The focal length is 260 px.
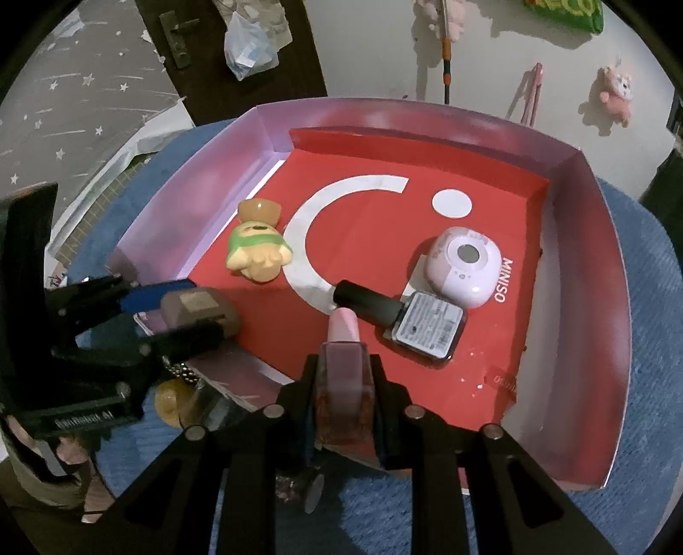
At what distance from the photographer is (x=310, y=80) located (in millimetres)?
1008

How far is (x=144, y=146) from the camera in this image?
49.9cm

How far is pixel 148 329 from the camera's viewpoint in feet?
0.461

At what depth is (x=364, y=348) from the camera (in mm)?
102

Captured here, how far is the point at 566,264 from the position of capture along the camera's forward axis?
0.443 ft

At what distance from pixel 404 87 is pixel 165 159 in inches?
45.14

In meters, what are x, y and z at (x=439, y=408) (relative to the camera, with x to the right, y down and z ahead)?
(0.053, 0.061, 0.126)

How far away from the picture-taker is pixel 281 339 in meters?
0.163

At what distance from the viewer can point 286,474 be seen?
0.343 ft

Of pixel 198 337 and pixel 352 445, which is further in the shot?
pixel 198 337

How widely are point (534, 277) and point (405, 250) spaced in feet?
0.317

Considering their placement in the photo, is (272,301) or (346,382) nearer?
(346,382)

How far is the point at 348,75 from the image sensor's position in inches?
39.76

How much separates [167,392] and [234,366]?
0.061 m

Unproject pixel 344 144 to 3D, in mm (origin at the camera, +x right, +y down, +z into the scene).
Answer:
(2, -148, 225)

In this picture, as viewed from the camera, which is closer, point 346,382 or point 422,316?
point 346,382

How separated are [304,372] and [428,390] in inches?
2.91

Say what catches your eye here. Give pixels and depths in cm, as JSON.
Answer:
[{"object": "black-capped bottle", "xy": [367, 299], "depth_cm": 14.6}, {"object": "pink nail polish bottle", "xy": [344, 342], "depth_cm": 10.6}]
